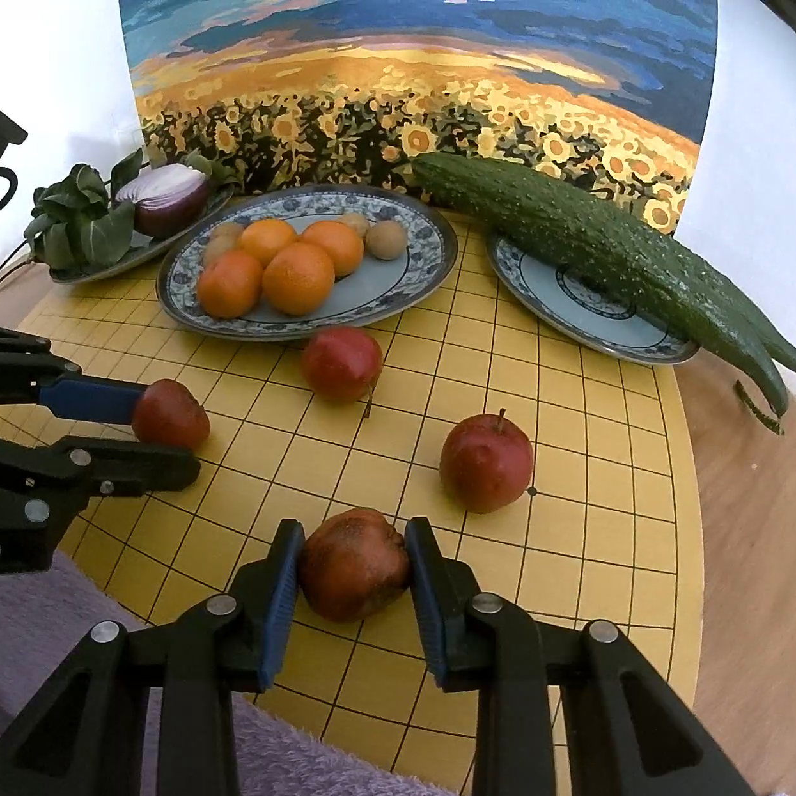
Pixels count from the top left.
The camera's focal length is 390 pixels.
A pointer held at the brownish-red apple should indicate the long cucumber. Which way in the image does it aim horizontally, right or left?
(A) left (B) right
(B) right

In a camera frame with z pointing forward, is the z-offset from the long cucumber to the brownish-red apple positive or negative?
(A) negative (B) positive
(A) negative

If I tell someone to run a cable straight from the camera to one object, which needs more cable, the brownish-red apple or the long cucumber?
(A) the long cucumber (B) the brownish-red apple
(A) the long cucumber

Turn this picture upside down. Is the long cucumber then on the left or right of the brownish-red apple?
(A) left (B) right
(A) left

